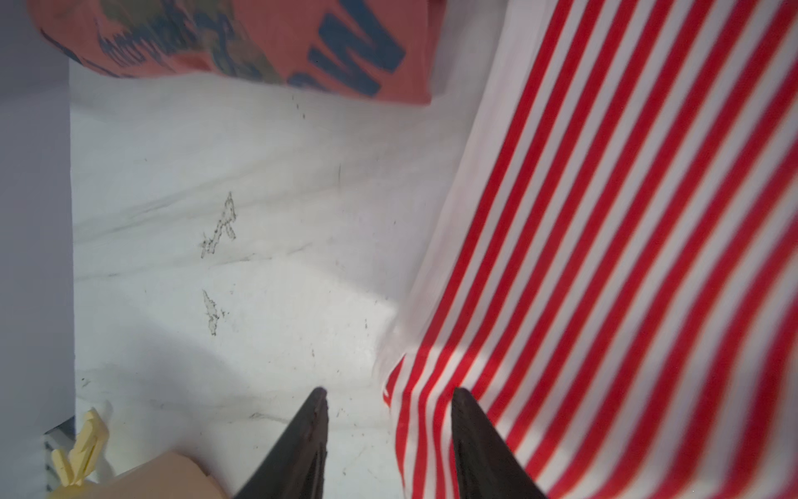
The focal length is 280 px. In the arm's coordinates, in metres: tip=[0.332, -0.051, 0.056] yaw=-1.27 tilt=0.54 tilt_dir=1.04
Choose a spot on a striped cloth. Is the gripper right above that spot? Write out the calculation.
Striped cloth: at (605, 288)
Going straight down, the gripper lands at: (422, 355)
Gap right in the picture ~ 0.069 m
Gap up in the picture ~ 0.036 m
Picture right, in the arm's axes = (cos(yaw), sin(yaw)) = (cos(-1.27), sin(-1.27)) = (0.296, -0.955)
Picture up, in the arm's axes = (-sin(yaw), cos(yaw)) = (0.955, 0.296)
Move = gap right * picture right + gap up * picture up = 0.069 * (0.296, -0.955) + 0.036 * (0.955, 0.296) = (0.055, -0.055) m
Target = tip + move = (0.332, -0.051) + (0.055, -0.055) = (0.387, -0.106) m
Distance to move = sqrt(0.055**2 + (-0.055)**2) = 0.078 m
Lined up (within 0.02 m)? 0.078 >= 0.02, so no
